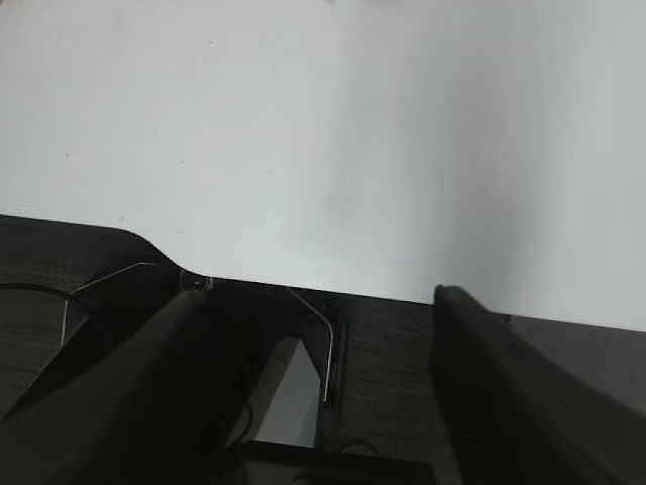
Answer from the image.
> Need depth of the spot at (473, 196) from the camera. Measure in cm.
roughly 30.5 cm
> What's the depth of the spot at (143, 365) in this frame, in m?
roughly 0.085 m
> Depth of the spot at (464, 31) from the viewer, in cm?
roughly 29.9 cm
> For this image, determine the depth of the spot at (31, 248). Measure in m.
roughly 1.128 m
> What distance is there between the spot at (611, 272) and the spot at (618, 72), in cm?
roughly 11.8 cm
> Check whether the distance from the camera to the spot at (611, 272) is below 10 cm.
no
